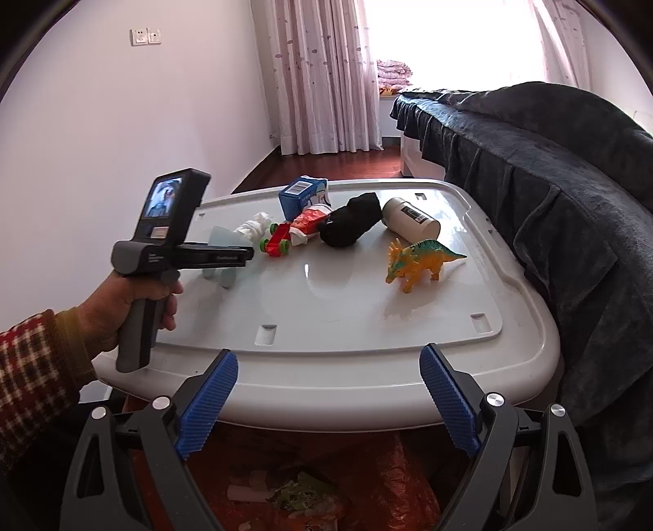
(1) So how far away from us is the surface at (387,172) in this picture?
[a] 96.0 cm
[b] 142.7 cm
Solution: b
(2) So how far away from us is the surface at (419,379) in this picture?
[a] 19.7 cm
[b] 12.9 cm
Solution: a
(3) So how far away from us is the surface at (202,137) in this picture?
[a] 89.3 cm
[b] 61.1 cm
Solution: a
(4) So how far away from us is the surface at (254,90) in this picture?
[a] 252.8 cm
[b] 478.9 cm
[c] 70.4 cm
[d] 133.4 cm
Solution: d
